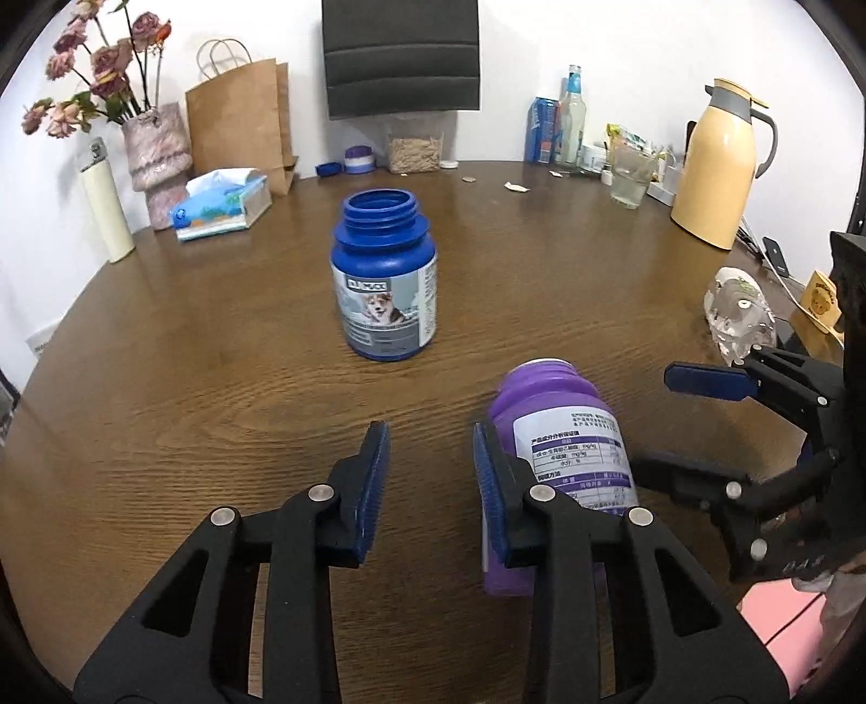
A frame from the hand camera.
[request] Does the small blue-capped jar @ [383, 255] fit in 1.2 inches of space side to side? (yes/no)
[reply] no
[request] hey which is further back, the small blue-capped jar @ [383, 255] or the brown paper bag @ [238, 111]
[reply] the brown paper bag
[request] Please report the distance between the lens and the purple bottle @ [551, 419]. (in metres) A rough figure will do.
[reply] 0.11 metres
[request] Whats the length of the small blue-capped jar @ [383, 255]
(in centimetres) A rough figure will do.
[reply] 11 centimetres
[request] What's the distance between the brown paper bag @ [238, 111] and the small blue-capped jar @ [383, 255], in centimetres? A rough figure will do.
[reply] 52 centimetres
